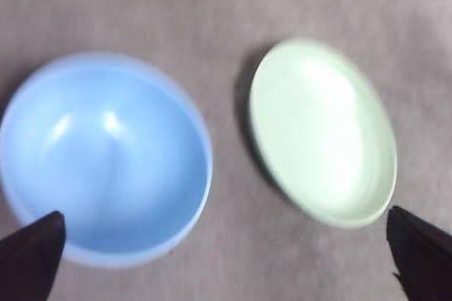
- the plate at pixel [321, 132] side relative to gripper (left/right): Right
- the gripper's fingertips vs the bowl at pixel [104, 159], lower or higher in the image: Lower
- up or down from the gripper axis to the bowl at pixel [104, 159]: Down
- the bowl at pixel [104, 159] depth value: 328 millimeters
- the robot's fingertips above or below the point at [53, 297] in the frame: Above
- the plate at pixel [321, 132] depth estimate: 466 millimeters
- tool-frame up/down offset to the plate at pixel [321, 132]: Down: 109 millimeters
